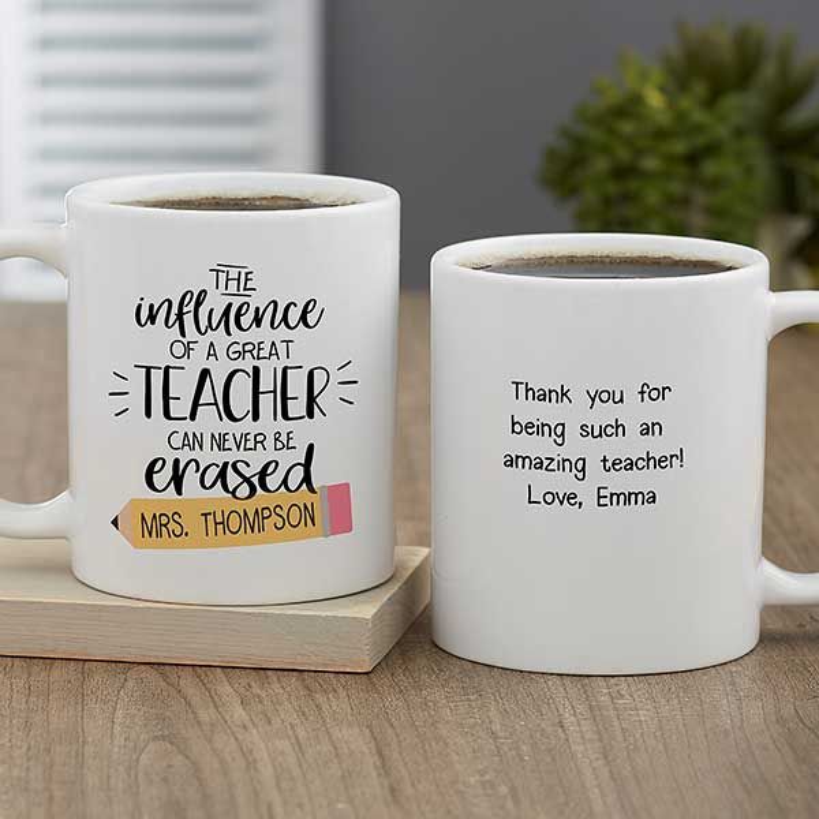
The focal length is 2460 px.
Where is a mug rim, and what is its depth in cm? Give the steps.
Location: (598, 249)
Edge pixels: (434, 257), (767, 260)
Apparent size = sqrt((767 - 434)^2 + (260 - 257)^2) = 333 px
Real size ≈ 8.2 cm
Depth = focal length * real size / apparent size = 2460 * 8.2 / 333 = 60.6 cm
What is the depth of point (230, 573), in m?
0.591
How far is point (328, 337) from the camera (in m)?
0.587
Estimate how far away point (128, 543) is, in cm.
59.6
